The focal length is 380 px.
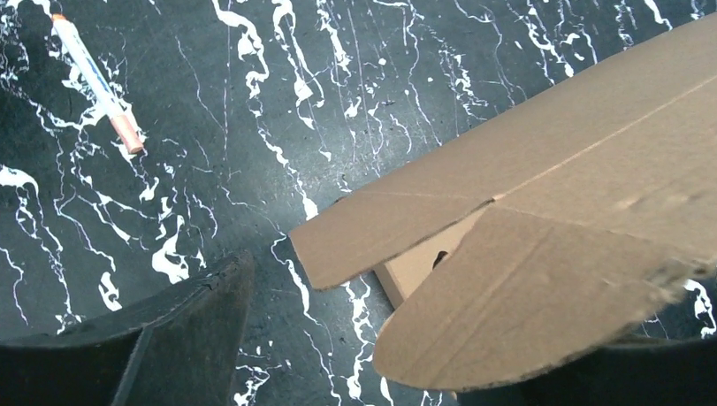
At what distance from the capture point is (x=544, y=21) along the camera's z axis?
392 mm

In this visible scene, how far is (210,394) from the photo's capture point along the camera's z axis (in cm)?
10.4

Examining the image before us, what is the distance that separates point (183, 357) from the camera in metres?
0.086

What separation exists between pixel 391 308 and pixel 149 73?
0.293 m

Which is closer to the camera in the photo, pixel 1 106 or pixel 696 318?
pixel 1 106

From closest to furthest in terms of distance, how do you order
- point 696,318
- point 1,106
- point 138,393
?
point 138,393 → point 1,106 → point 696,318

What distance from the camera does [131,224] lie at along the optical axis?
0.310 meters

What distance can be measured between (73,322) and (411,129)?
1.085 feet

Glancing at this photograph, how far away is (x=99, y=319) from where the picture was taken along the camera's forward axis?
0.079 metres

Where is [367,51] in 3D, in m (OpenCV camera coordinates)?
(0.008, -0.140, 0.355)

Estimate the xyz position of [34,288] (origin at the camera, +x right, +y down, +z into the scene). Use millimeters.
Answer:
(-259, 68, 294)

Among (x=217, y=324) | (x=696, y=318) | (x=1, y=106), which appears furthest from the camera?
(x=696, y=318)

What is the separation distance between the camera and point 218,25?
329mm

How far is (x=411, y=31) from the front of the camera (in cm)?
36.4

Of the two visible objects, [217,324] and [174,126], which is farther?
[174,126]

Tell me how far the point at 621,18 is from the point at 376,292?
15.19 inches

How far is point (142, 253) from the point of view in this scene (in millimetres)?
311

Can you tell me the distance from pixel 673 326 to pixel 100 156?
22.92 inches

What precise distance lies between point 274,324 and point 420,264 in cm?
13.7

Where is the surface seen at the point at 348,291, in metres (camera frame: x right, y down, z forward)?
(-0.009, 0.079, 0.343)

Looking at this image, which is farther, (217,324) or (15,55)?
(15,55)

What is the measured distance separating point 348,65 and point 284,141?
3.66 inches

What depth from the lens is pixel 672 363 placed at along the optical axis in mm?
45
